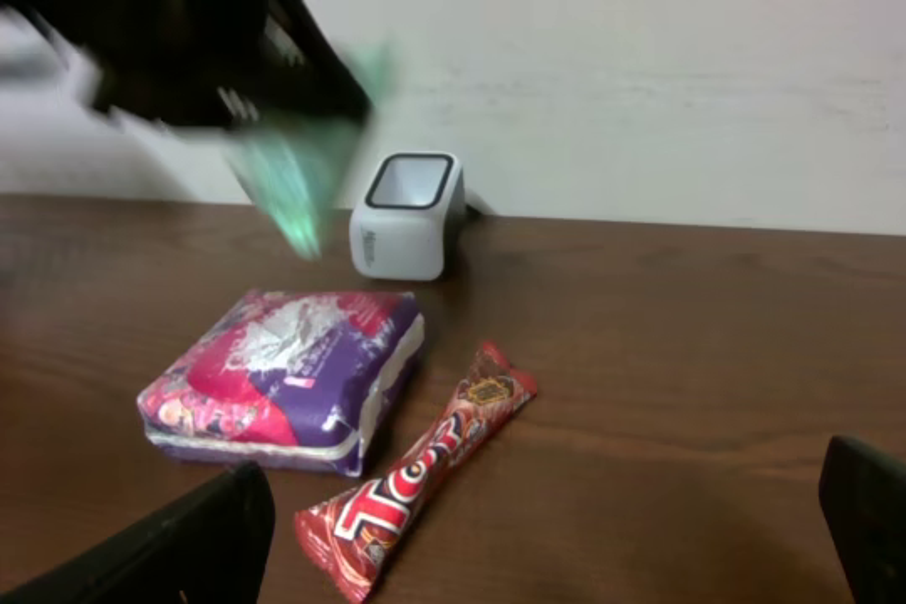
The straight-line distance between the gripper tips and the purple pack located at (277, 393) is 236 mm.
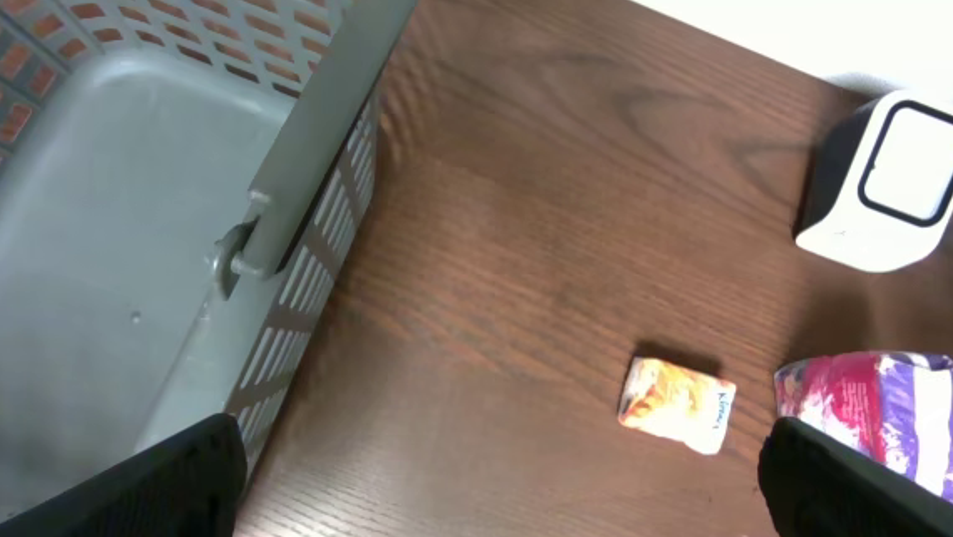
The straight-line distance between the gripper tips and the purple pack located at (880, 398) is 363 mm.
